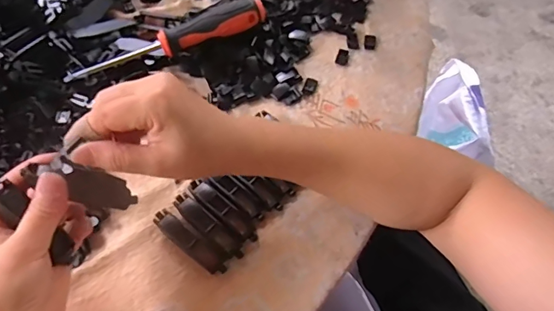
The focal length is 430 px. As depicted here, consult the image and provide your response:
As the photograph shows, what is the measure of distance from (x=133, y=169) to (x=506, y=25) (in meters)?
1.390

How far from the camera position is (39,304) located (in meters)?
0.272

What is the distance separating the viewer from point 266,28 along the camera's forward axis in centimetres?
46.0

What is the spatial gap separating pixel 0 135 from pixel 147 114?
0.203 metres

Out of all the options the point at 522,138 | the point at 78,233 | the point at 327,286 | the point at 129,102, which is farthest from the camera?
the point at 522,138

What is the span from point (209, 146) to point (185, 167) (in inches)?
0.82

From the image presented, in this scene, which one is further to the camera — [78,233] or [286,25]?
[286,25]

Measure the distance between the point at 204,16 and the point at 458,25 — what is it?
45.26 inches

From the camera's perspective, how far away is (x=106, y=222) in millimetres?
387

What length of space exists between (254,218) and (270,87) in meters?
0.140

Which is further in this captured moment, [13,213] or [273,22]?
[273,22]

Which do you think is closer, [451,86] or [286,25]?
[286,25]

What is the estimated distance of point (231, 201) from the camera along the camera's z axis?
0.378m

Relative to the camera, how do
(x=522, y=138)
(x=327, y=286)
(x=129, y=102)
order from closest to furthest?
1. (x=129, y=102)
2. (x=327, y=286)
3. (x=522, y=138)

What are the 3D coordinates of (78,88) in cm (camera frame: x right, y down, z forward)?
(-19.4, -6.5, 42.9)

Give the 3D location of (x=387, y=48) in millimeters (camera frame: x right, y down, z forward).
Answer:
(119, -116, 472)

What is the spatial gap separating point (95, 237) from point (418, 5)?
0.418m

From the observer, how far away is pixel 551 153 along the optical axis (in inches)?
48.84

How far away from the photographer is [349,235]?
14.98 inches

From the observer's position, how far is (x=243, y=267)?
368mm

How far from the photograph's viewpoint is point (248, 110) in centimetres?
43.9

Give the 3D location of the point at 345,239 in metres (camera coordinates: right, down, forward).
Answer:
(0.060, 0.074, 0.379)

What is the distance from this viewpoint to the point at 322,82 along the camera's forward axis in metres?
0.452
